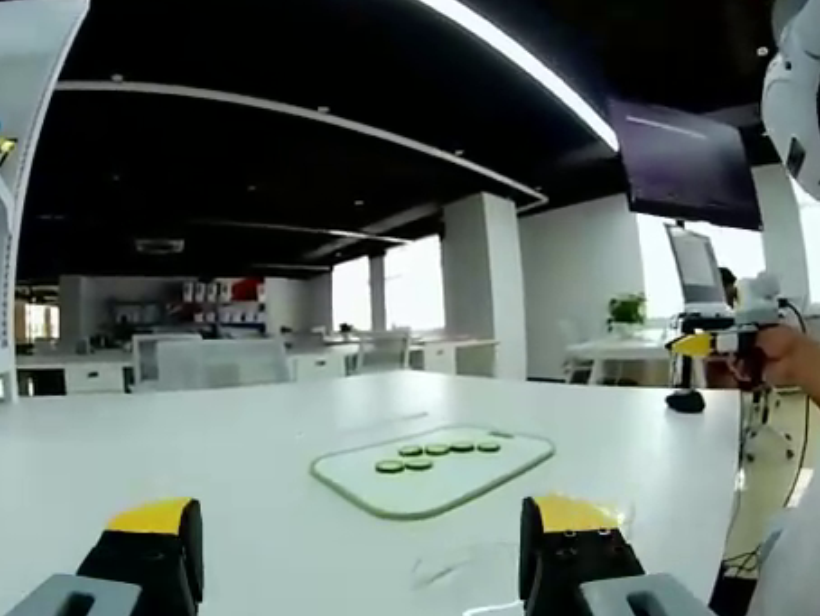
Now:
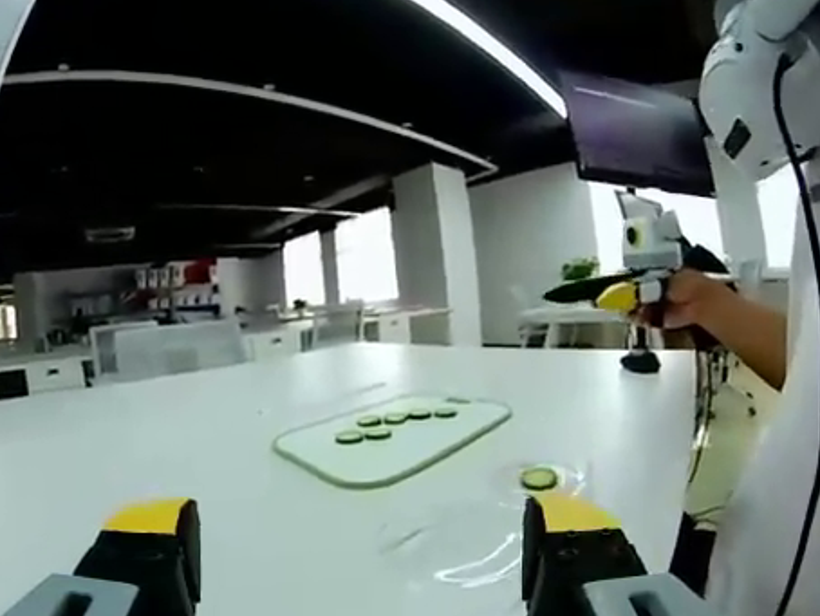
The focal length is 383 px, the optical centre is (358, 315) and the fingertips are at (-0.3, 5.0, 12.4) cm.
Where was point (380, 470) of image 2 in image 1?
[418, 502]
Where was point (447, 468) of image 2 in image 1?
[486, 504]
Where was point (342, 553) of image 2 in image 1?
[371, 584]
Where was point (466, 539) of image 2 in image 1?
[498, 579]
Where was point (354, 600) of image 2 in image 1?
out of view
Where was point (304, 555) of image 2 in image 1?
[332, 583]
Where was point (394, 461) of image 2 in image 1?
[433, 493]
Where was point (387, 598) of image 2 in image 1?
out of view
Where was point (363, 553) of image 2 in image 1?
[394, 587]
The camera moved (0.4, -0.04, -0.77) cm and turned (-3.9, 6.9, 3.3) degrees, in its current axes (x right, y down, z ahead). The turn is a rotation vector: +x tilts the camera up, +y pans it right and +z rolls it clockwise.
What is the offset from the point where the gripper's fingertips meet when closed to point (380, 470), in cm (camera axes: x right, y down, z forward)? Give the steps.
In image 1: (418, 502)
Lens distortion: too large to triangulate
Depth ≈ 34.8 cm
Right of the camera ≈ 2.1 cm
Down from the camera ≈ 15.0 cm
Offset = (right, down, depth) − fingertips = (2.1, 15.0, 34.8) − (-0.3, 5.0, 12.4) = (2.4, 10.0, 22.4) cm
Between the fingers? no
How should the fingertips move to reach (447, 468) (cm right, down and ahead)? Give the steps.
In image 1: (486, 504)
Lens distortion: too large to triangulate
Depth ≈ 34.9 cm
Right of the camera ≈ 8.7 cm
Down from the camera ≈ 15.1 cm
Offset = (right, down, depth) − fingertips = (8.7, 15.1, 34.9) − (-0.3, 5.0, 12.4) = (9.0, 10.1, 22.5) cm
Between the fingers? no
